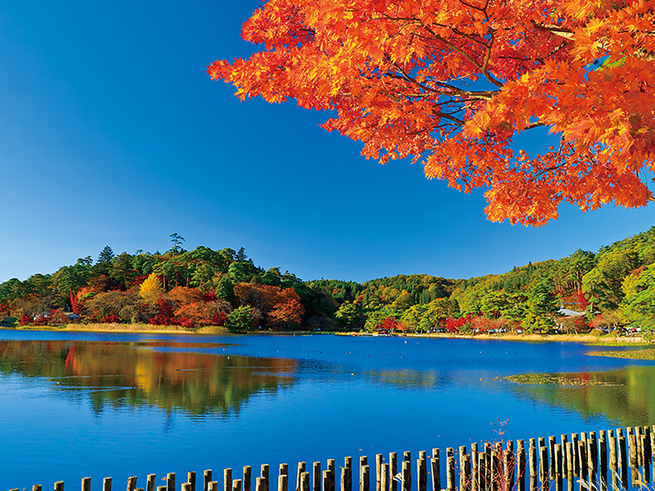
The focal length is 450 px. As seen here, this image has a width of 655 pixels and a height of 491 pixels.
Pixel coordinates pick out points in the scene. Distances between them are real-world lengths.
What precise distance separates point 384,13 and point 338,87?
2.92ft

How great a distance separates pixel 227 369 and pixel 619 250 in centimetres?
6616

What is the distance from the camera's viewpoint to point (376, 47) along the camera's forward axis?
403 cm

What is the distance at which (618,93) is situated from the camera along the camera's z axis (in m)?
3.39

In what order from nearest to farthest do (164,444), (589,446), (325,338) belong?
1. (589,446)
2. (164,444)
3. (325,338)

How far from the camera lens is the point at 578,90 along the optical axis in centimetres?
351

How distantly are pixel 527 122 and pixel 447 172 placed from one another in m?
1.89

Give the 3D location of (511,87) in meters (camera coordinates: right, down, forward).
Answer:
(1.63, -1.40, 3.97)

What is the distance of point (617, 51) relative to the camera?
3585 millimetres

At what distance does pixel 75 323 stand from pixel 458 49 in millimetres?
84895

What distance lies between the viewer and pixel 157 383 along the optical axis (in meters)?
18.3

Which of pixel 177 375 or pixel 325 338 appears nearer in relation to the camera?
pixel 177 375

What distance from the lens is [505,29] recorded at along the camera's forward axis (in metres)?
4.96

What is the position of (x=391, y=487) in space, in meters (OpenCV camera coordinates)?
(0.84, 3.20, 5.87)

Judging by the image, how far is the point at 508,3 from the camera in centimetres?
489

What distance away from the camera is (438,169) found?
6328mm

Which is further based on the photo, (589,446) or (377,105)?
(589,446)

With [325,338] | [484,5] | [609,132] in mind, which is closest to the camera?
[609,132]

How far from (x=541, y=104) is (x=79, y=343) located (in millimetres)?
44727

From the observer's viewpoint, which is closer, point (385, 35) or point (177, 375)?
point (385, 35)

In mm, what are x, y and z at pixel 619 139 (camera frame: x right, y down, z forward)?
(2263, -820, 3448)

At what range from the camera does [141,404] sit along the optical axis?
14.2 meters

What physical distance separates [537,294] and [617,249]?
1721cm
